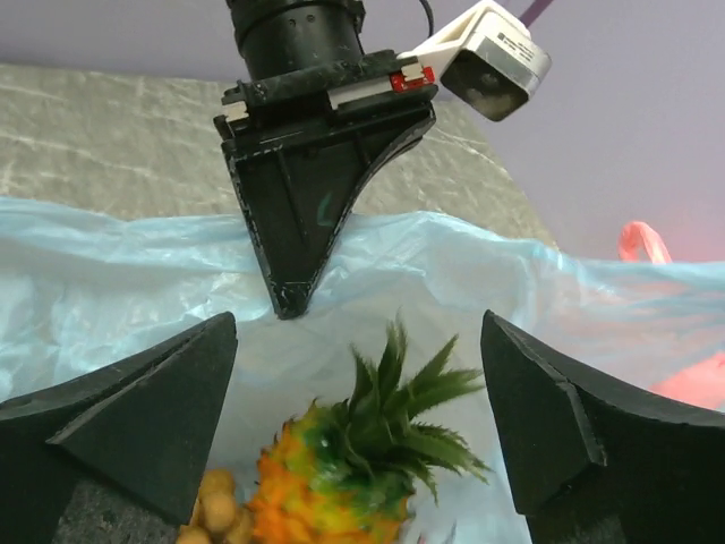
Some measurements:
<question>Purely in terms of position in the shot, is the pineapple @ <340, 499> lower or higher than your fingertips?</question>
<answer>In the shot, the pineapple @ <340, 499> appears lower than the fingertips.</answer>
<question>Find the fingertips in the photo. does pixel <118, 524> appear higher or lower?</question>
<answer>In the photo, pixel <118, 524> appears lower than the fingertips.</answer>
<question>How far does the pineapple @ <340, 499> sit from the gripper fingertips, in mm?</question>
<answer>My estimate: 147 millimeters.</answer>
